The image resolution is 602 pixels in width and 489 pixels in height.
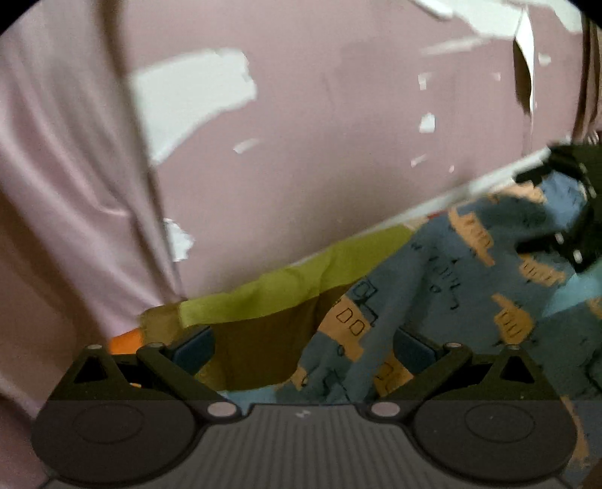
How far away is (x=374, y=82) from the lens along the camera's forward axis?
0.240 m

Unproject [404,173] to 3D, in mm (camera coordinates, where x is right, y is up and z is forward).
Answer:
(130, 113, 336)

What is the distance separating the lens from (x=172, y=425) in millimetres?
49

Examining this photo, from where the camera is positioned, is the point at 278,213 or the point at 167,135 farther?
the point at 278,213

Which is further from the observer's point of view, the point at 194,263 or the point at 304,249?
the point at 304,249

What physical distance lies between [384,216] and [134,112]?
325mm

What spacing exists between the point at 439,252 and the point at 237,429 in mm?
284

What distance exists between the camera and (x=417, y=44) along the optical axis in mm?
218

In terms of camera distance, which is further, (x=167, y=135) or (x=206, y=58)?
(x=167, y=135)

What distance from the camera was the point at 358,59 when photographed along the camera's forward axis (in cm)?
21.9

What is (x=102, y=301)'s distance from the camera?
0.241 m

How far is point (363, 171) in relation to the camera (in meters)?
0.313

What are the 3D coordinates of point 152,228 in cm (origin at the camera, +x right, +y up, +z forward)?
(-14.4, 3.1, 23.7)

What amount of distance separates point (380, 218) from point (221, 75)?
0.887 ft

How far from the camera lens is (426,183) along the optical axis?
36.0 cm

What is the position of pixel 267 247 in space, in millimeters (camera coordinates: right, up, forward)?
(-44, 16, 334)

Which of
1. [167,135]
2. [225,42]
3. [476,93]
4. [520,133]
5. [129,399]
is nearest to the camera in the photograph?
[129,399]

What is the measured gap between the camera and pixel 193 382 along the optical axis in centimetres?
7.0

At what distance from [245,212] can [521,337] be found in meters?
0.311

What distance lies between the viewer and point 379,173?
322mm

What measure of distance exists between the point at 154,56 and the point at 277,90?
0.116 meters

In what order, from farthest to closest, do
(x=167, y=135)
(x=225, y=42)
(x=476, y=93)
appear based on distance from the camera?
(x=476, y=93) > (x=167, y=135) > (x=225, y=42)

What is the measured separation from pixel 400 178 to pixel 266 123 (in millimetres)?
190
